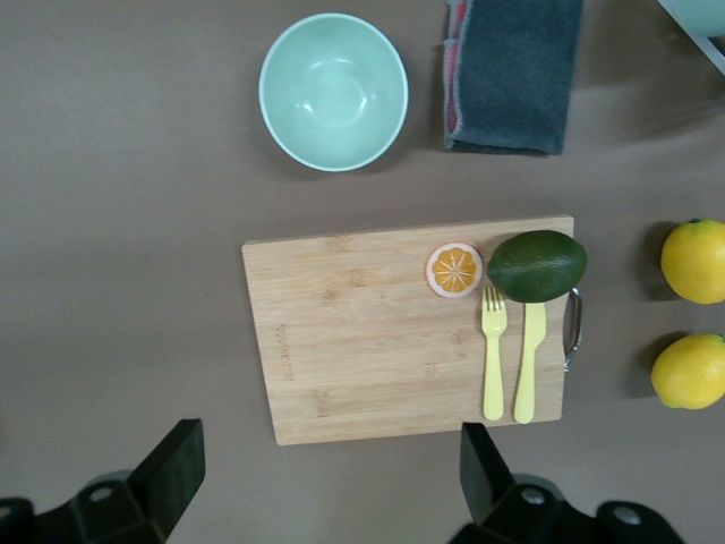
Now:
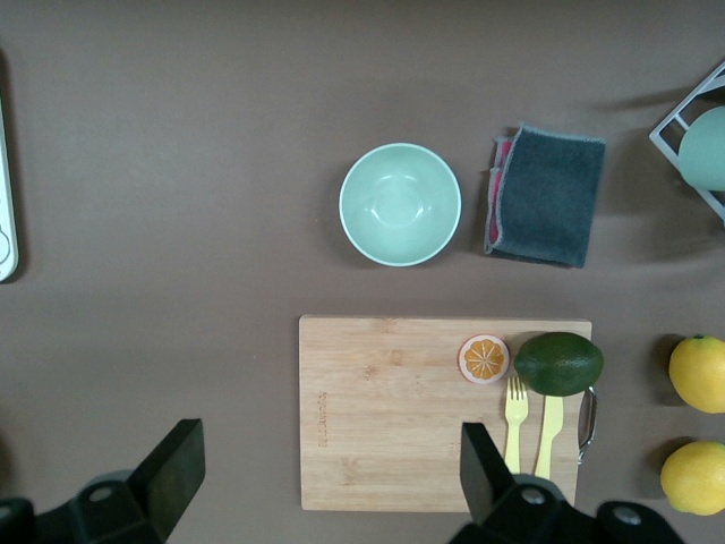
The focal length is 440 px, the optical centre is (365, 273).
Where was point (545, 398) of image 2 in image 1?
[525, 306]
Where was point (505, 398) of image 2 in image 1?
[481, 310]
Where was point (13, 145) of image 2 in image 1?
out of view
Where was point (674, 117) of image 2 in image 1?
out of view
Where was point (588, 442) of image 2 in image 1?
[574, 348]
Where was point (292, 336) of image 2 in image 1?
[238, 266]
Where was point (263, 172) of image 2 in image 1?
[172, 75]
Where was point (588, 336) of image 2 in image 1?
[570, 232]
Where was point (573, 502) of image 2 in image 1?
[561, 410]
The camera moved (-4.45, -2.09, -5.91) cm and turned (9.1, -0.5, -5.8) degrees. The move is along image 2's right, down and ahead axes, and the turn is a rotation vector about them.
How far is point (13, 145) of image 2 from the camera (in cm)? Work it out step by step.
Same point in image 1: out of view, so can't triangulate
Depth by eye: about 47.5 cm
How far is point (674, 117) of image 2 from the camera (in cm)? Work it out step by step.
Same point in image 1: out of view, so can't triangulate
Depth by eye: about 46.2 cm
